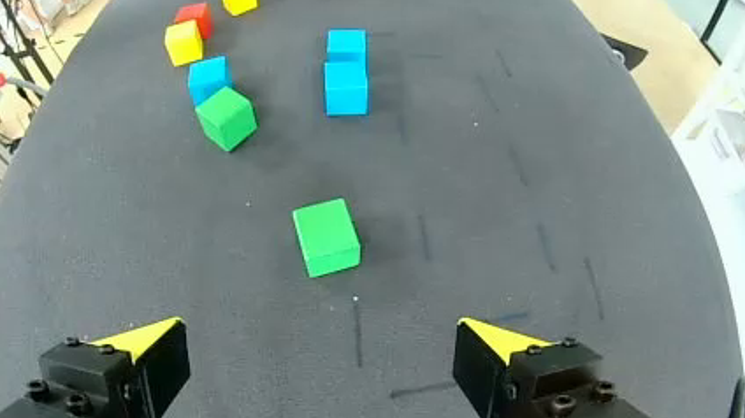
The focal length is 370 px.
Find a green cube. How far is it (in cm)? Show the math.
Pixel: (325, 229)
Endpoints: (318, 205), (336, 269)
Span in the image = √((336 - 318)² + (269 - 205)²) = 66 px
Physical span ≈ 3.7 cm
Depth = focal length × physical span / span in the image = 370 × 3.7 / 66 = 20.7 cm
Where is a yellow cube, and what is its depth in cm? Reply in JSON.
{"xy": [180, 39], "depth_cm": 30.2}
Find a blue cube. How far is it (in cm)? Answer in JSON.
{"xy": [208, 79], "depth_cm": 26.5}
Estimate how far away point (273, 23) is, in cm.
35.3
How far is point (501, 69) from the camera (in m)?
0.308
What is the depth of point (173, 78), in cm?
31.5
